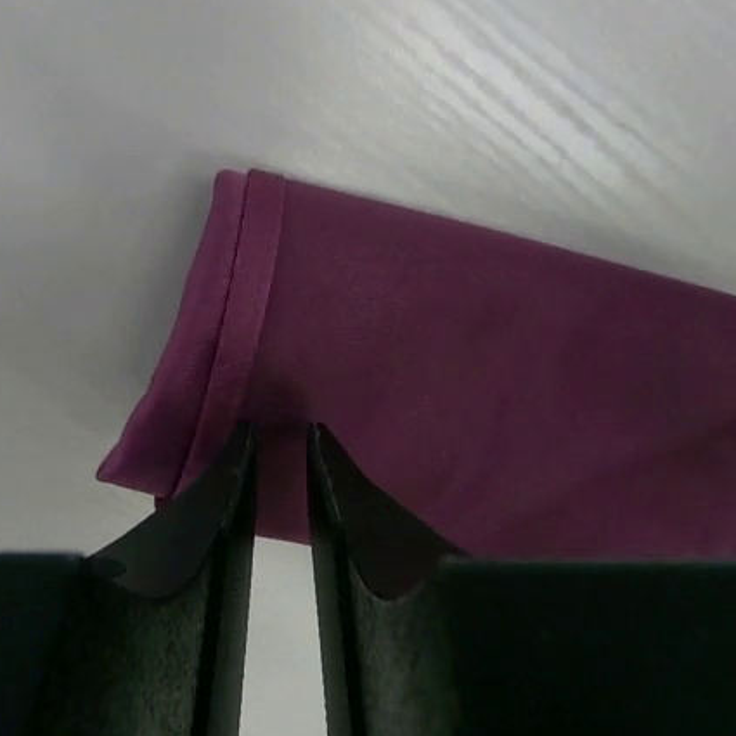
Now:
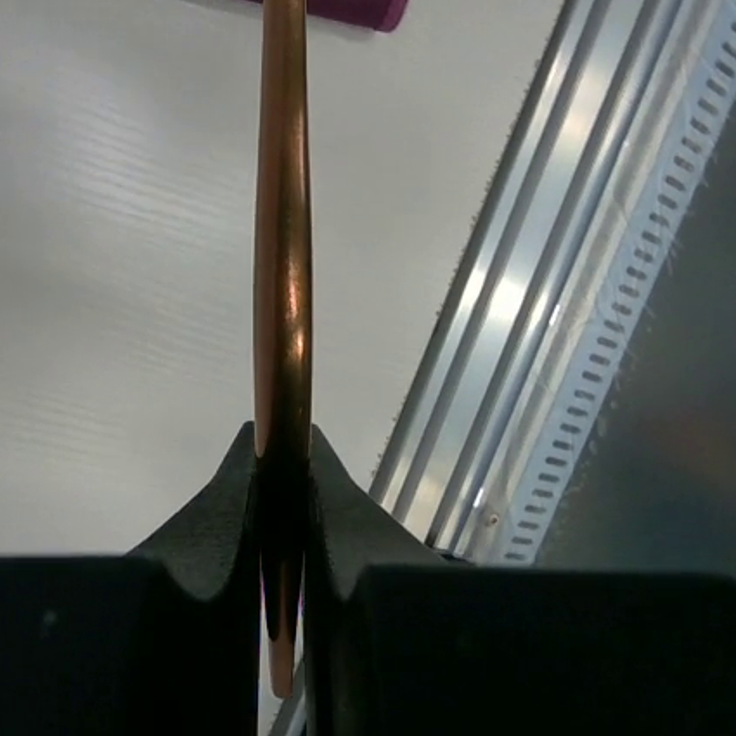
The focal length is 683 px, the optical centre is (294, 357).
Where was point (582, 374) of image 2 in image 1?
out of view
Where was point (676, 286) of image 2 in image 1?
out of view
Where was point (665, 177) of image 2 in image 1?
out of view
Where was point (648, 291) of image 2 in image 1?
out of view
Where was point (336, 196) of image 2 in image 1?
out of view
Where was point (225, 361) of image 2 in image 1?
out of view
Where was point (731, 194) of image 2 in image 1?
out of view
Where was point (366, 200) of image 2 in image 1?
out of view
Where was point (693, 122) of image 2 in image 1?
out of view
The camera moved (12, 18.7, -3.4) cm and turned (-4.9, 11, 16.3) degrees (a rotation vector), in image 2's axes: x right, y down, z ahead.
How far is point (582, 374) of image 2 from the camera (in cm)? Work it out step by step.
Same point in image 1: out of view, so can't triangulate
Depth by eye ≈ 40.5 cm
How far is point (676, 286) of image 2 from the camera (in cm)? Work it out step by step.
Same point in image 1: out of view, so can't triangulate
Depth by eye ≈ 41.3 cm
